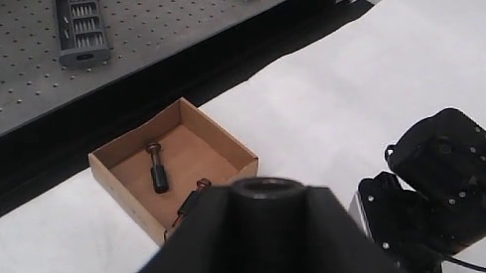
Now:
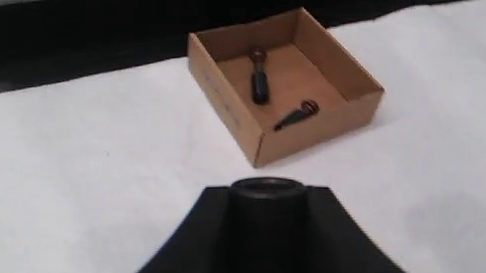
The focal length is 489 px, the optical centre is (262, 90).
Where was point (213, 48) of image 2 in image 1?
[112, 156]
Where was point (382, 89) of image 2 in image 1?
[256, 158]
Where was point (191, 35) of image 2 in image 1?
[90, 155]
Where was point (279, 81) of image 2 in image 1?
[176, 166]
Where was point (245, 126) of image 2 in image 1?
[151, 225]
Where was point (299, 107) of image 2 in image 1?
[195, 188]
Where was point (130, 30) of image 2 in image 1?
[36, 154]
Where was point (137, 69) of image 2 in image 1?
[50, 192]
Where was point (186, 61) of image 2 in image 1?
[92, 170]
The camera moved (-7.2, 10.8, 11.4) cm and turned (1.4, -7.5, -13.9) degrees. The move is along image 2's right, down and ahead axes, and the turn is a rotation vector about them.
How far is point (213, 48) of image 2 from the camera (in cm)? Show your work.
In image 1: (112, 156)
Lens distortion: small
With the camera's turn undone = (112, 156) rotated by (-1.4, 7.5, 13.9) degrees = (166, 136)
Parallax in y = 136 - 48 = 88 px
Pixels from centre = 136 - 90 = 46 px
Depth = (focal length * move down - pixels from centre * move ahead) / parallax = (489 * 10.8 - 46 * 11.4) / 88 = (5281.2 - 524.4) / 88 = 4756.8 / 88 = 54.1 cm
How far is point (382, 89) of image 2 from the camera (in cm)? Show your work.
In image 1: (256, 158)
Lens distortion: small
With the camera's turn undone = (256, 158) rotated by (-1.4, 7.5, 13.9) degrees = (302, 175)
Parallax in y = 175 - 89 = 86 px
Pixels from centre = 175 - 90 = 85 px
Depth = (focal length * move down - pixels from centre * move ahead) / parallax = (489 * 10.8 - 85 * 11.4) / 86 = (5281.2 - 969) / 86 = 4312.2 / 86 = 50.1 cm
